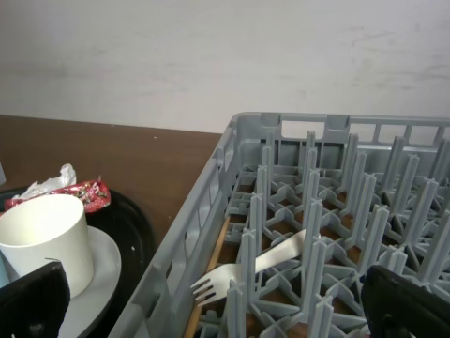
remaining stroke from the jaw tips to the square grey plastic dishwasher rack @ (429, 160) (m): 0.314
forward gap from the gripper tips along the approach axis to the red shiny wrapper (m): 0.310
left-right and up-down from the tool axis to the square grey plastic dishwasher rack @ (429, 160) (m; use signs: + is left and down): [-0.300, 0.091]
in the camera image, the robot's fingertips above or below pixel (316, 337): above
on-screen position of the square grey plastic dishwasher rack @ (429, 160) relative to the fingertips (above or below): above
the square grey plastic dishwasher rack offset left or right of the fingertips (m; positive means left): -0.300
